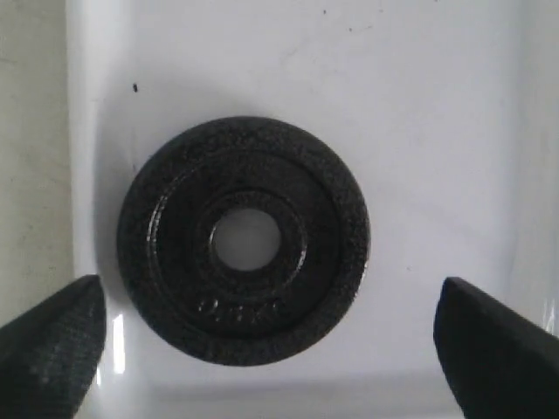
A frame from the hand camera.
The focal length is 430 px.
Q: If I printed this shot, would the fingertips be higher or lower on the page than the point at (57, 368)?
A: higher
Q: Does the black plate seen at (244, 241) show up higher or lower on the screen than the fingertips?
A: higher
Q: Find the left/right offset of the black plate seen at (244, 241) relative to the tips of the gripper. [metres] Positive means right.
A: -0.012
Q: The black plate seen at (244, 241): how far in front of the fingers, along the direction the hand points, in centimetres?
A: 4.5
